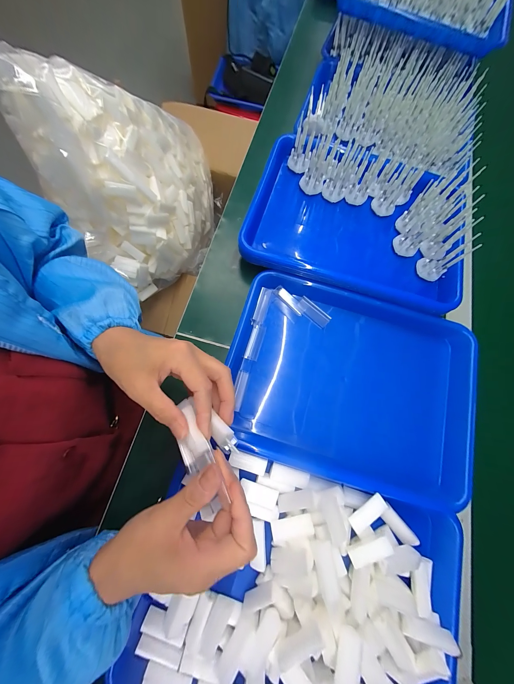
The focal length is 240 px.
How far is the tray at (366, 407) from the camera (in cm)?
33.1
